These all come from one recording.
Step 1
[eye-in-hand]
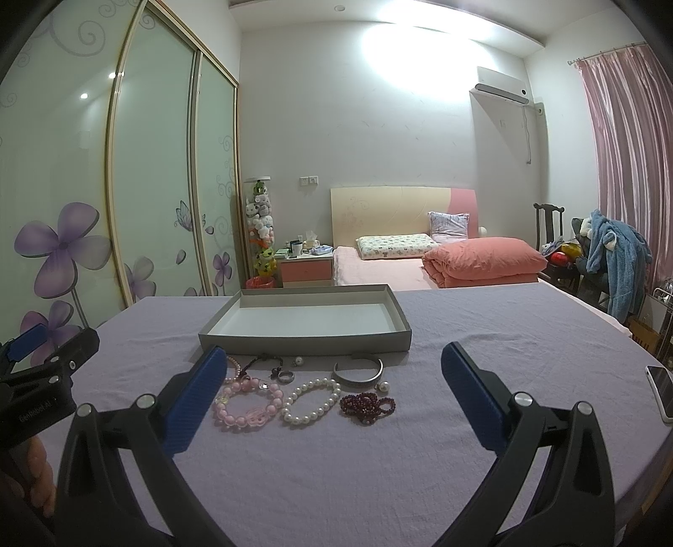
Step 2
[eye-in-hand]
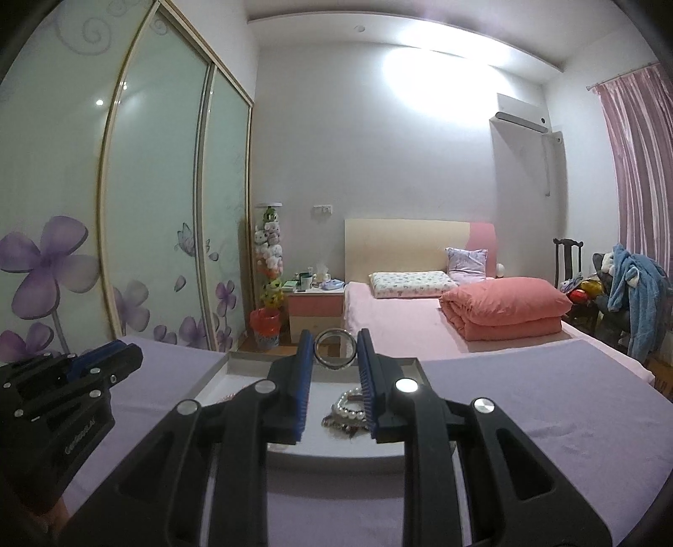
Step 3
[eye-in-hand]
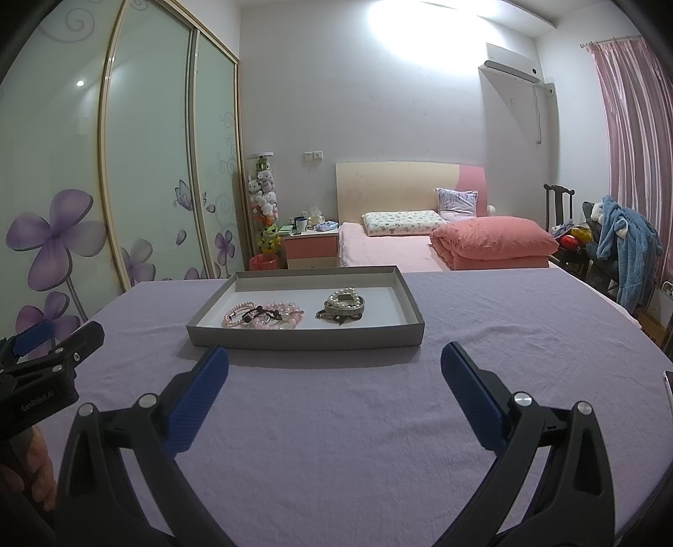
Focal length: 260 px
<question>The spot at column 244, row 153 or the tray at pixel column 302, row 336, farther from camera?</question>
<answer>the spot at column 244, row 153</answer>
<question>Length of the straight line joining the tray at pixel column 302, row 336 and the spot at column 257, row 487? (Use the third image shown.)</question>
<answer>19 centimeters</answer>
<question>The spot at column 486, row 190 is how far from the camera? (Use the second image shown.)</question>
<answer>214 centimeters</answer>
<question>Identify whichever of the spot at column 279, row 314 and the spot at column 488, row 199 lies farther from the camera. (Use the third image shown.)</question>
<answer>the spot at column 488, row 199</answer>
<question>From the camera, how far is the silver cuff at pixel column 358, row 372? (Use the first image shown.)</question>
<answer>32 centimeters</answer>
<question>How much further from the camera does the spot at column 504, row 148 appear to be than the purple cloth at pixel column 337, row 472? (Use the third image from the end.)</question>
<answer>199 centimeters</answer>
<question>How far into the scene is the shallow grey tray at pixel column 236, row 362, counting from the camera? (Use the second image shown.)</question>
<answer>41 centimeters</answer>
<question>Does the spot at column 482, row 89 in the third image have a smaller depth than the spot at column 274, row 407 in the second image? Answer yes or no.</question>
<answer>no</answer>
